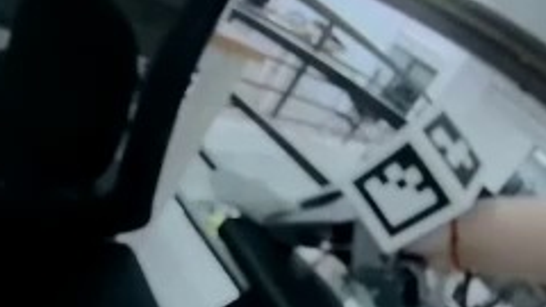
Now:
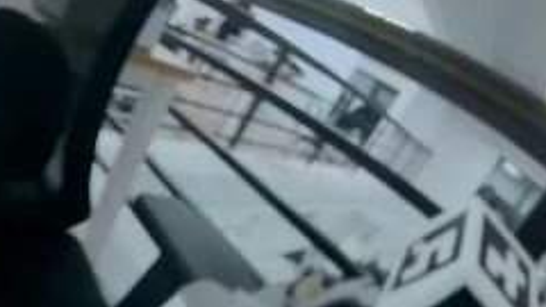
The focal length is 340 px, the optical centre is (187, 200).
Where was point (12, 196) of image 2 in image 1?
[62, 203]
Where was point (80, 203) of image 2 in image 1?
[142, 210]
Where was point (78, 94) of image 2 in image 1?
[144, 78]
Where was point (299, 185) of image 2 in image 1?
[339, 164]
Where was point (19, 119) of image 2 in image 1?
[71, 112]
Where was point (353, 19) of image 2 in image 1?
[457, 6]
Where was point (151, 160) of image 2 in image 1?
[199, 143]
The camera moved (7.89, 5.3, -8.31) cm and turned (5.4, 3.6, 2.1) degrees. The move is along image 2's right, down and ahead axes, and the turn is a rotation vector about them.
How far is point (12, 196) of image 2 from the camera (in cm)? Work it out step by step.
Match in image 1: (62, 203)
Lens distortion: too large to triangulate
Estimated depth ≈ 47.3 cm
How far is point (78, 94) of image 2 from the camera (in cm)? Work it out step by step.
Match in image 1: (144, 78)
Lens distortion: too large to triangulate
Estimated depth ≈ 45.2 cm
